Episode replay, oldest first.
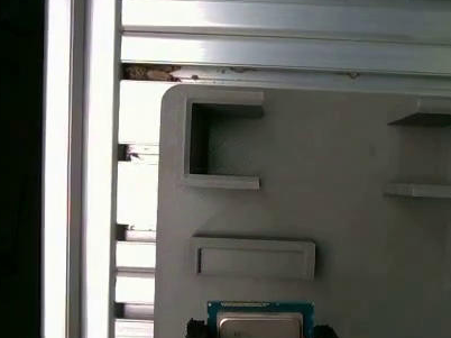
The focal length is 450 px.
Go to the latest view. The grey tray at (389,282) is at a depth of 21.6cm.
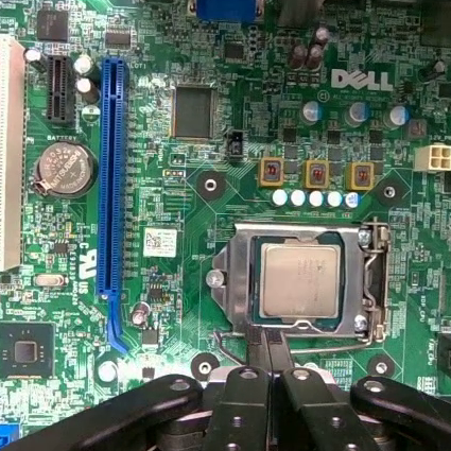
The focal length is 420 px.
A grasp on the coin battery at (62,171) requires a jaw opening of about 2.3cm.
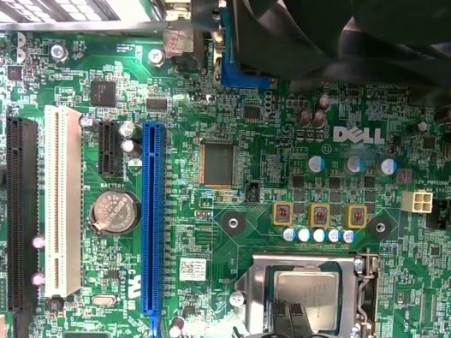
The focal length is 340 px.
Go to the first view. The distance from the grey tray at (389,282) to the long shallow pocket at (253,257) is 6.8cm.
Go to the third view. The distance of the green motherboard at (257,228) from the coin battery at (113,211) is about 7.0cm.
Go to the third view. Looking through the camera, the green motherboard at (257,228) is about 17.1cm away.
